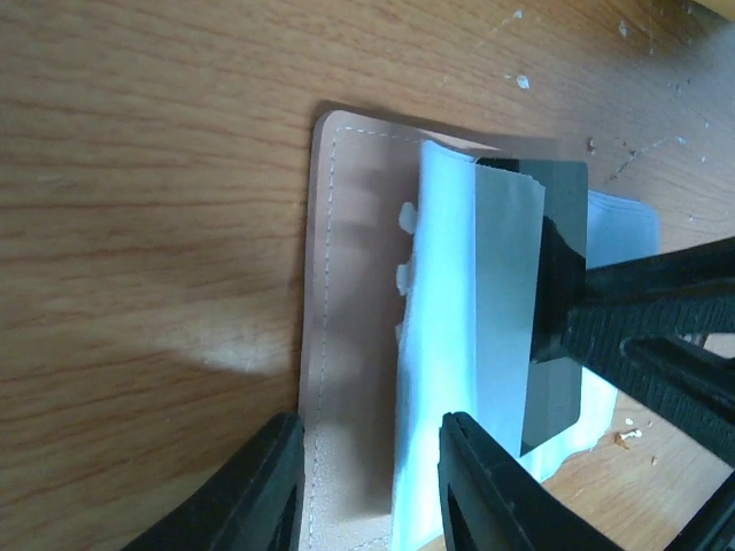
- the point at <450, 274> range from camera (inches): 4
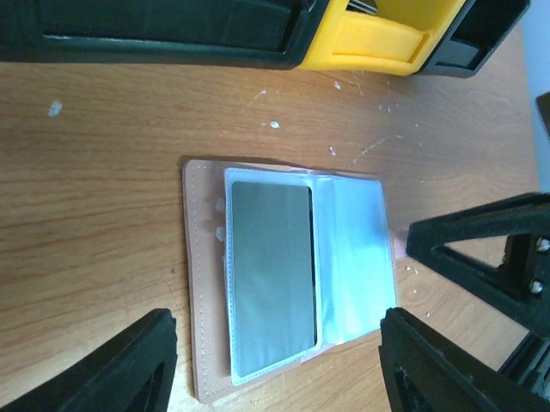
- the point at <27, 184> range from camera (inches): 4
